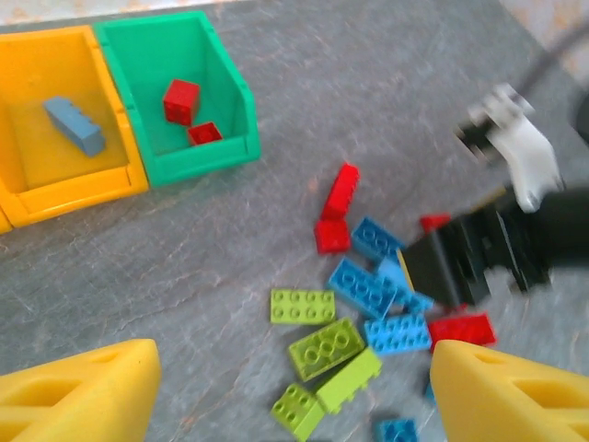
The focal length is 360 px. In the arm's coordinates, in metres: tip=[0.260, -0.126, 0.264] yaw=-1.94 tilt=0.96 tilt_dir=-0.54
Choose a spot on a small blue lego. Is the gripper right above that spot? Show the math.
Small blue lego: at (66, 117)
Spot straight below the gripper: (233, 395)
Gap right in the image: about -0.190 m
Gap up in the image: about 0.255 m
Image right, in the arm's axes = (cos(yaw), sin(yaw)) = (cos(-1.94), sin(-1.94)) = (-0.361, -0.933)
Image up, in the arm's axes = (-sin(yaw), cos(yaw)) = (0.933, -0.361)
Move = gap right * image right + gap up * image up = -0.190 * (-0.361, -0.933) + 0.255 * (0.933, -0.361) = (0.307, 0.085) m
Goal = tip + move = (0.260, -0.126) + (0.307, 0.085) = (0.567, -0.041) m
Length of the move = sqrt(0.307^2 + 0.085^2) = 0.319 m
Lined up (within 0.02 m)? 0.319 >= 0.02, so no
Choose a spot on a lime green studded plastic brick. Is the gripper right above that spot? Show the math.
Lime green studded plastic brick: at (336, 343)
Spot straight below the gripper: (233, 395)
Gap right in the image: about 0.089 m
Gap up in the image: about 0.043 m
Image right, in the arm's axes = (cos(yaw), sin(yaw)) = (cos(-1.94), sin(-1.94)) = (-0.361, -0.933)
Image up, in the arm's axes = (-sin(yaw), cos(yaw)) = (0.933, -0.361)
Move = gap right * image right + gap up * image up = 0.089 * (-0.361, -0.933) + 0.043 * (0.933, -0.361) = (0.008, -0.099) m
Goal = tip + move = (0.260, -0.126) + (0.008, -0.099) = (0.268, -0.225) m
Length of the move = sqrt(0.008^2 + (-0.099)^2) = 0.099 m
Lined up (within 0.02 m)? 0.099 >= 0.02, so no
